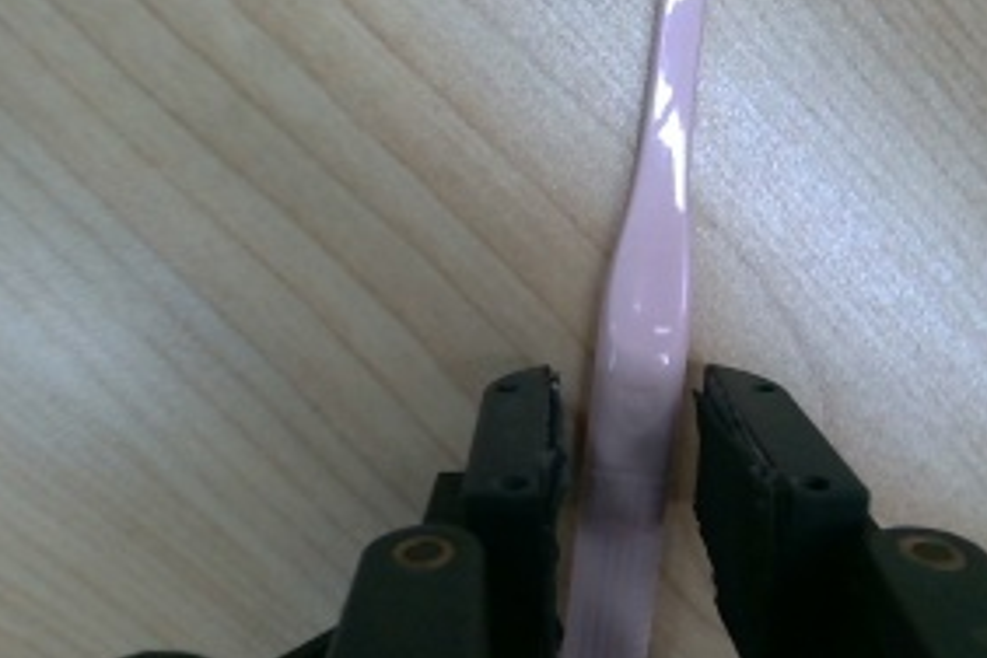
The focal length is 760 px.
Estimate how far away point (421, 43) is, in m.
0.11
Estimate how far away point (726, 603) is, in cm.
8.6
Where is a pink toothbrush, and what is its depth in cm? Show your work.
Position in the image: (642, 316)
Opposite edges: (596, 381), (680, 390)
Size in pixels = sqrt((680 - 596)^2 + (390 - 381)^2) = 84 px
Real size: about 1.2 cm
Depth = focal length * real size / size in pixels = 760 * 1.2 / 84 = 10.9 cm
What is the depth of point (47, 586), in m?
0.12
